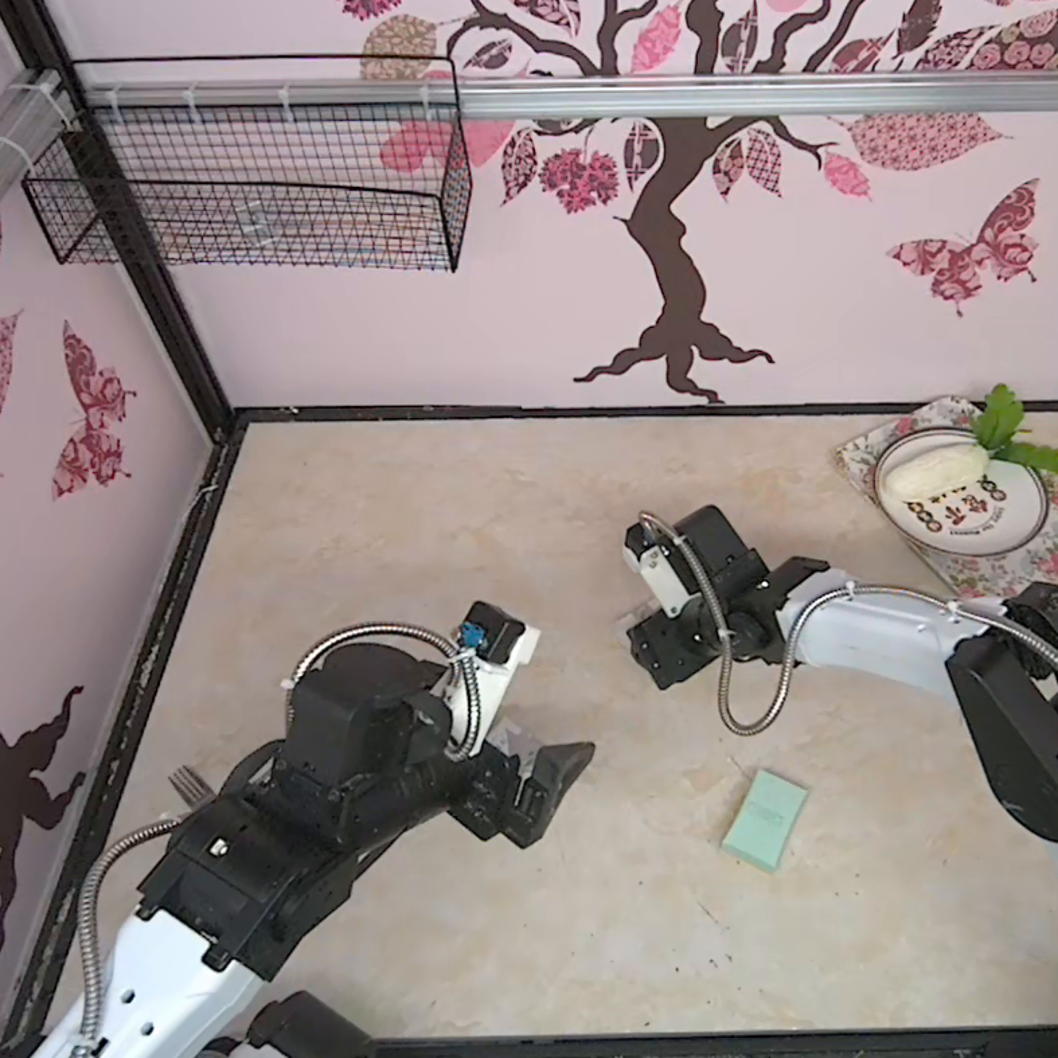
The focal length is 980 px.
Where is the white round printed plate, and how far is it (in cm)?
(1011, 499), 113.1 cm
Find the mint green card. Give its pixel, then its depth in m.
(772, 805), 0.885 m
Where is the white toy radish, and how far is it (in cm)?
(1000, 418), 116.5 cm
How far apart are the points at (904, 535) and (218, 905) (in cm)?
79.6
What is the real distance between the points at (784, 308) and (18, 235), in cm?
79.0
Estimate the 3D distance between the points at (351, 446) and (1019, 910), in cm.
89.3
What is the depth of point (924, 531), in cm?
110.2
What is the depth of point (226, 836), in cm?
50.3
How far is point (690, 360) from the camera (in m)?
1.230
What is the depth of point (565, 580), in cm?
107.9
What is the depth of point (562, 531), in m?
1.117
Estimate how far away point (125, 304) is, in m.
1.066
